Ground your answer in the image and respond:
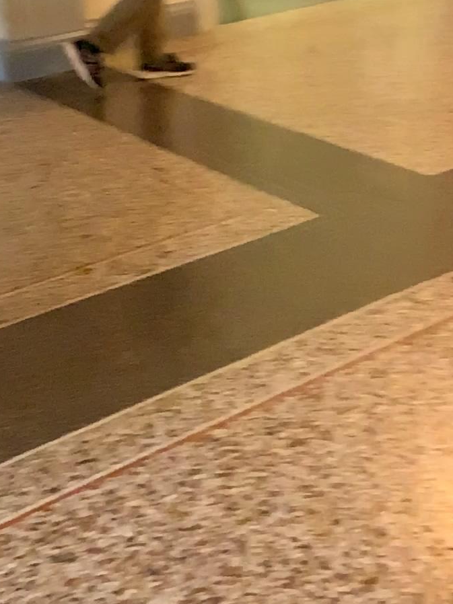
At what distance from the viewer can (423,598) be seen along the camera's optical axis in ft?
6.63

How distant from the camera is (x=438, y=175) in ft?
12.8

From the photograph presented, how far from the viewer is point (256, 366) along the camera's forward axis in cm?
274

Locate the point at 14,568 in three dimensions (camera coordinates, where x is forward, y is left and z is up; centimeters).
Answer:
(210, 41, -52)

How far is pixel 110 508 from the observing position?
2.26 m

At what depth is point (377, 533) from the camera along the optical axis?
2188mm

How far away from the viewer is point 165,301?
3.08 m

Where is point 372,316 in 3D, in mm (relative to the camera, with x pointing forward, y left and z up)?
(2972, -401, -39)

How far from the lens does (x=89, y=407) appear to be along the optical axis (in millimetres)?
2588

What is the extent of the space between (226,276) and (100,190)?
0.85 m

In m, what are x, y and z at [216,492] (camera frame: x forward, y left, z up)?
(2.31, 0.02, -0.41)

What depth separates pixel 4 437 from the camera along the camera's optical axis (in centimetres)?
248

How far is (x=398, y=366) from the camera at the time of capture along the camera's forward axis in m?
2.75
